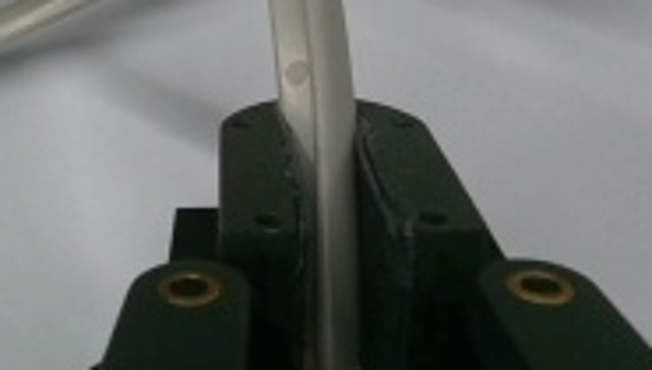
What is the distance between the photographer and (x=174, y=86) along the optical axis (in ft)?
0.566

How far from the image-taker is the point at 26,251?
0.162m

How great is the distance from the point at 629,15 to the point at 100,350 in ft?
0.429

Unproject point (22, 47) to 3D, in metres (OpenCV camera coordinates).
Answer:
(-0.075, -0.034, 0.180)

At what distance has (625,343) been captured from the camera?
64 millimetres

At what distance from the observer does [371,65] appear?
0.170m

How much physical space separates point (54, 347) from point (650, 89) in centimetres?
13.2

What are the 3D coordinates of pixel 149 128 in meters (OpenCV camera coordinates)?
(-0.040, -0.013, 0.169)

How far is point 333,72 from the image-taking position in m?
0.096

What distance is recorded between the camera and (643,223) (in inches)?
6.02

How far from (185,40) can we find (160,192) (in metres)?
0.038

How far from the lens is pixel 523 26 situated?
0.555ft

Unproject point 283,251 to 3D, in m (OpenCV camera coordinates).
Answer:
(-0.004, 0.006, 0.072)

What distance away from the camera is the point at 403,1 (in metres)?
0.174

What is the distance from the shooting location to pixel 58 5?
6.98 inches
